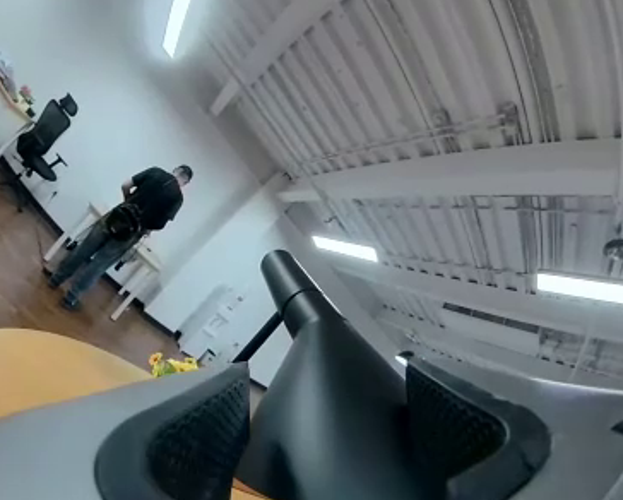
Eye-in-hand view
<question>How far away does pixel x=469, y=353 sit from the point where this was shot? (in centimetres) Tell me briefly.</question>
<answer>Pixel x=469, y=353 is at a depth of 368.5 centimetres.</answer>
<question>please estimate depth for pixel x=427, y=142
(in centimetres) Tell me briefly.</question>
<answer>The distance between the lens and pixel x=427, y=142 is 195.0 centimetres.</answer>
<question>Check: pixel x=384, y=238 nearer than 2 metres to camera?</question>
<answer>no</answer>
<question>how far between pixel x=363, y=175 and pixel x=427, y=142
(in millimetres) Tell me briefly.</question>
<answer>Pixel x=427, y=142 lies at a distance from pixel x=363, y=175 of about 779 millimetres.</answer>
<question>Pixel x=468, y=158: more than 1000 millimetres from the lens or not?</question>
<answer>yes</answer>
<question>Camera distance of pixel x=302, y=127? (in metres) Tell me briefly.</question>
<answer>The distance from the camera to pixel x=302, y=127 is 2.895 metres.</answer>
